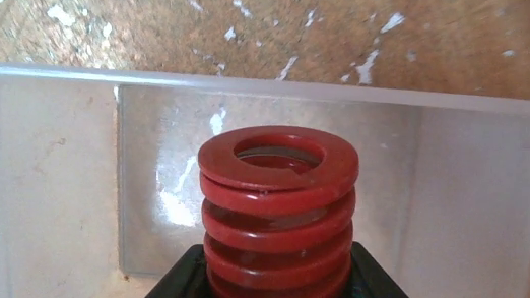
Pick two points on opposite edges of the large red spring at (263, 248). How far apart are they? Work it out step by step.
Actual span ≈ 2.7 cm
Edge pixels: (204, 248), (349, 248)
Apparent span = 349 − 204 = 145 px
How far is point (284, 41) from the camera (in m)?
0.160
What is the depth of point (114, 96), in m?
0.166
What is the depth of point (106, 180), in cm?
17.4
